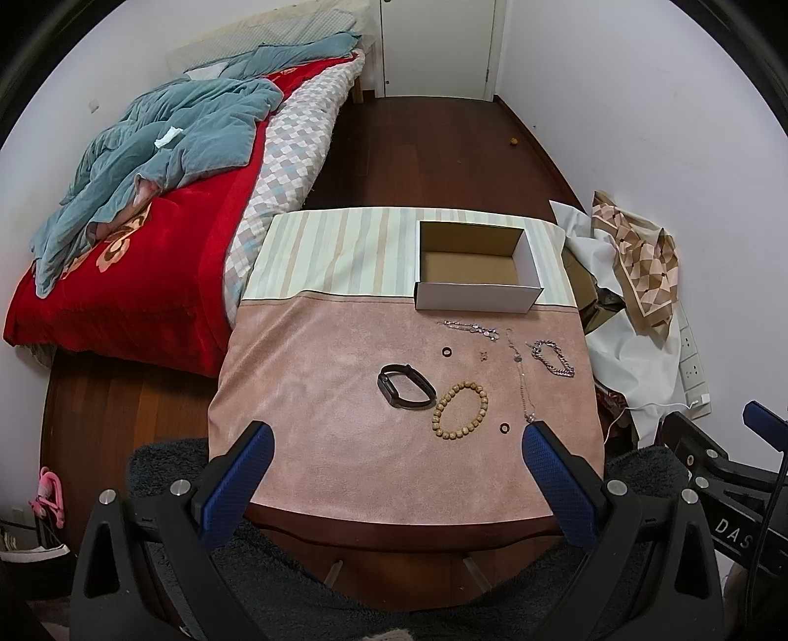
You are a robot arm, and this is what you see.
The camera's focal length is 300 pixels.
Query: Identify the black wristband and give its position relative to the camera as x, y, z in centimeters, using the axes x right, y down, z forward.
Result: [-1.2, 7.0, 39.3]
